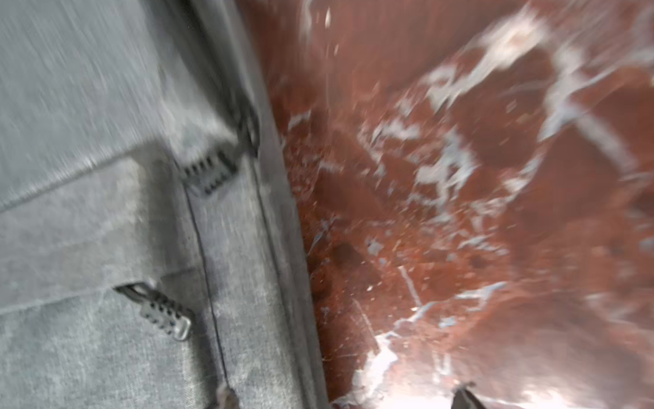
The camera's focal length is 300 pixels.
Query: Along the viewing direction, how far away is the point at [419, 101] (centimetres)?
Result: about 14.4 centimetres
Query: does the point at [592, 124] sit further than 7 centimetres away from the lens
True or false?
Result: true
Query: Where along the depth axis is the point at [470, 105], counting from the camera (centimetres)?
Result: about 13.6 centimetres
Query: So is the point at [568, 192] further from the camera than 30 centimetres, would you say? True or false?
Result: false
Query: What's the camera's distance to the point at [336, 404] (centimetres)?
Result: about 15.3 centimetres
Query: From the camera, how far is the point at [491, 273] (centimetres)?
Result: about 13.1 centimetres
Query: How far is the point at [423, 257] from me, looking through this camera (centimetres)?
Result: about 14.1 centimetres
